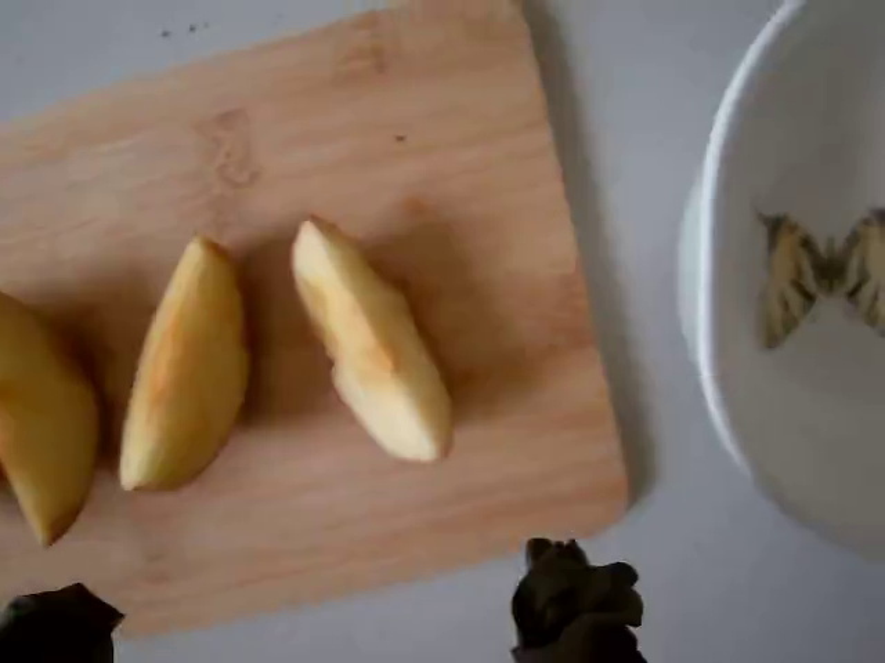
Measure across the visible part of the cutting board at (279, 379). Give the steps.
Real size ≈ 20.5 cm
Edges: (208, 59), (328, 599)
Apparent size = √((328 - 208)² + (599 - 59)²) = 553 px
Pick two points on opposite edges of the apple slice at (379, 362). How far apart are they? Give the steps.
Real size ≈ 8.6 cm
Edges: (311, 220), (427, 461)
Apparent size = √((427 - 311)² + (461 - 220)²) = 267 px
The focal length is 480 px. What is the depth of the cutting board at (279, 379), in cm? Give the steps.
Distance from the camera = focal length × real size / apparent size = 480 × 20.5 / 553 = 17.8 cm
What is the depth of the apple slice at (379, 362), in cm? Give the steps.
Distance from the camera = focal length × real size / apparent size = 480 × 8.6 / 267 = 15.5 cm
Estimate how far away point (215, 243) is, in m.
0.17
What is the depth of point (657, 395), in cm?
17.3
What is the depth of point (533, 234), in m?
0.17
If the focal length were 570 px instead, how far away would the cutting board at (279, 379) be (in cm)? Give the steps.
Distance from the camera = focal length × real size / apparent size = 570 × 20.5 / 553 = 21.1 cm
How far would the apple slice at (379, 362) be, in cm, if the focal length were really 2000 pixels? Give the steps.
Distance from the camera = focal length × real size / apparent size = 2000 × 8.6 / 267 = 64.4 cm
